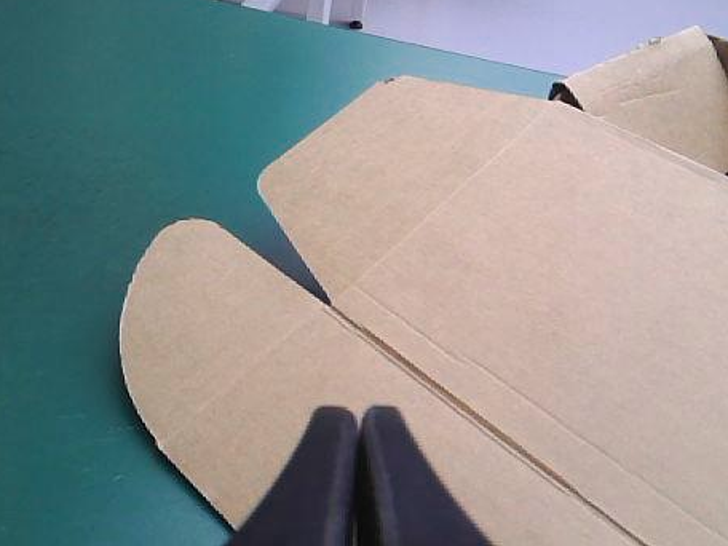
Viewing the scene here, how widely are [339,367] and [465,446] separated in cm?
6.4

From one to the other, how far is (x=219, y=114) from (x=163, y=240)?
0.669ft

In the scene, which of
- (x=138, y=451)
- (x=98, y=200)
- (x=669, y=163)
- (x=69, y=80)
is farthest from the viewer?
(x=69, y=80)

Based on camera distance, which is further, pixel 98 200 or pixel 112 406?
pixel 98 200

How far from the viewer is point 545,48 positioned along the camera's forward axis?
2450 millimetres

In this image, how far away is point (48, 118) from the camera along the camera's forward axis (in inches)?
20.94

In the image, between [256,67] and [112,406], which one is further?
[256,67]

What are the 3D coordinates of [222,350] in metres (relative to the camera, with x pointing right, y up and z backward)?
(-0.064, -0.035, -0.356)

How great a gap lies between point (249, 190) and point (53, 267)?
13.4 centimetres

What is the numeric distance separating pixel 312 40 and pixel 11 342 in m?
0.438

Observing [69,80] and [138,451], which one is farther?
[69,80]

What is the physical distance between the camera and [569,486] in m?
0.305

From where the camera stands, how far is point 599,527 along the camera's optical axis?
0.961 ft

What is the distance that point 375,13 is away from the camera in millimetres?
2520

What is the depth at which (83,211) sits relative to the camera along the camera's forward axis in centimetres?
45.6

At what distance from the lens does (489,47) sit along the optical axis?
7.911ft

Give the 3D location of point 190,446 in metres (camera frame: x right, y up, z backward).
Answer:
(-0.072, -0.072, -0.330)

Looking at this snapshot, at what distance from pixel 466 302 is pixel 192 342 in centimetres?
12.7

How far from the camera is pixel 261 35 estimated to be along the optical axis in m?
0.701

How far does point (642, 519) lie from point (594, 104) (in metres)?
0.242

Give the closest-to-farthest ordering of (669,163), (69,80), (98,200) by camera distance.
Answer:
1. (669,163)
2. (98,200)
3. (69,80)

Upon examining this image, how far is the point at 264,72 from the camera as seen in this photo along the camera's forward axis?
2.106 feet

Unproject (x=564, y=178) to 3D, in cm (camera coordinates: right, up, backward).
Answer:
(10.1, 4.8, -39.9)
